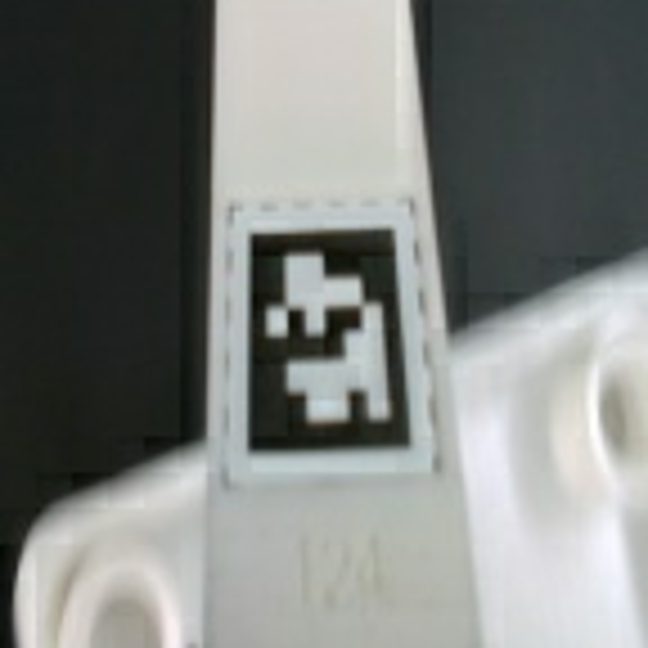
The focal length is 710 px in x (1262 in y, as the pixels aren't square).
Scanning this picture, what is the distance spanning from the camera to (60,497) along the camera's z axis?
0.725 feet

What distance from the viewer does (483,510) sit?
0.779ft

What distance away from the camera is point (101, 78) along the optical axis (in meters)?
0.241

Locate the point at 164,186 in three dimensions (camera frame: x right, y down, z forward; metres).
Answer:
(-0.054, -0.026, 0.240)

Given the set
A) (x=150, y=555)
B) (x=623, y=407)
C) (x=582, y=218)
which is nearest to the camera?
(x=150, y=555)

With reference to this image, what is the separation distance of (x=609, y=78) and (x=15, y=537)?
0.743ft

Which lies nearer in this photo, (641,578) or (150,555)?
(150,555)

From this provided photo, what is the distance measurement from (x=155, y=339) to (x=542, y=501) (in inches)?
5.22

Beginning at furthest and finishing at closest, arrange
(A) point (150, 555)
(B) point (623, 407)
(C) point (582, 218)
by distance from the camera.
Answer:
(C) point (582, 218) > (B) point (623, 407) > (A) point (150, 555)

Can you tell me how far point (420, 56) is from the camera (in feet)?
0.854

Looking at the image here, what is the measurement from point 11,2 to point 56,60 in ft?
0.063

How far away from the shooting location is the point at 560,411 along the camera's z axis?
0.242 meters

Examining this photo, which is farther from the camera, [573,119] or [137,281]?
[573,119]

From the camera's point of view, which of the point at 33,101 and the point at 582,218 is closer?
the point at 33,101

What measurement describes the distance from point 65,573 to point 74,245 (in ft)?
0.205

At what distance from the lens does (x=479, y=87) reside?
262 mm

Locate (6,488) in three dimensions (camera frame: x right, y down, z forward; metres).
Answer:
(-0.099, 0.029, 0.219)

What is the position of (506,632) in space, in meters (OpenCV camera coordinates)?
(0.059, 0.057, 0.234)

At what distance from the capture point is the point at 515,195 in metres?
0.258

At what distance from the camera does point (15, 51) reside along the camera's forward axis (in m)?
0.238

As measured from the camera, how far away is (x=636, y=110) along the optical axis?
0.271 m

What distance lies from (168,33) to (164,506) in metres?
0.094
